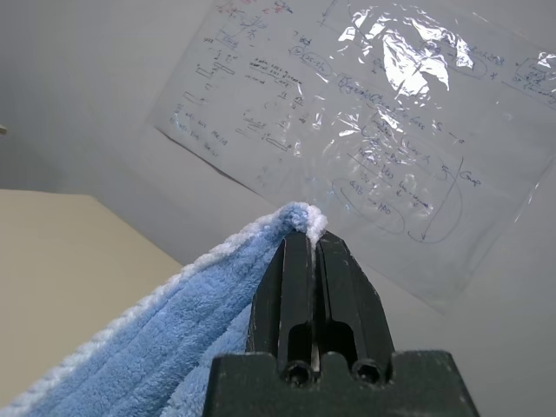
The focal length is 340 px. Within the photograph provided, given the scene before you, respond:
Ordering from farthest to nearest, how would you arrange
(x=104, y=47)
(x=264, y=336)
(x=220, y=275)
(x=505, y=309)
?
1. (x=104, y=47)
2. (x=505, y=309)
3. (x=220, y=275)
4. (x=264, y=336)

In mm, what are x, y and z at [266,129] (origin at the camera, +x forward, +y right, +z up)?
(870, -21, 204)

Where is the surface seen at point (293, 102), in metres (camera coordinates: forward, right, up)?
(0.853, 0.046, 0.268)

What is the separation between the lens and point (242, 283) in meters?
0.136

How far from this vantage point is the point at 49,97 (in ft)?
3.430

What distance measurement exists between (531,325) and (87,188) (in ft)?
3.897

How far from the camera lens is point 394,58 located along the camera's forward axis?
0.792 metres

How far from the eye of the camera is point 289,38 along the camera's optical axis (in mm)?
857

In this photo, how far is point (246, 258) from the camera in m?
0.139

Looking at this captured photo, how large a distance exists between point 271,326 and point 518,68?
2.898 ft

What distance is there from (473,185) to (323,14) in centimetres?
53.8

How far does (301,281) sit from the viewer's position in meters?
0.097

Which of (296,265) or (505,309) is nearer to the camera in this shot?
(296,265)

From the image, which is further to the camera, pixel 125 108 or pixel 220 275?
pixel 125 108

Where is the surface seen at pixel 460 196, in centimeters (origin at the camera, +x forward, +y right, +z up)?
(74.4, 40.5, 2.7)

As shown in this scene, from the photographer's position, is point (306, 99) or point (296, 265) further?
point (306, 99)

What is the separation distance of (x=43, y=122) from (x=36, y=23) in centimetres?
30.0

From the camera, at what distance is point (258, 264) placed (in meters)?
0.138

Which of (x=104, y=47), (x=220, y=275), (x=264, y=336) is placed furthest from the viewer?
(x=104, y=47)

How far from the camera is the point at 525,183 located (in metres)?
0.710

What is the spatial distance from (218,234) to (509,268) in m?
0.675

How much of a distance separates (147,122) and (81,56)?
30.6 cm

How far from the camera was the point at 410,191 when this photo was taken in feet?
2.532
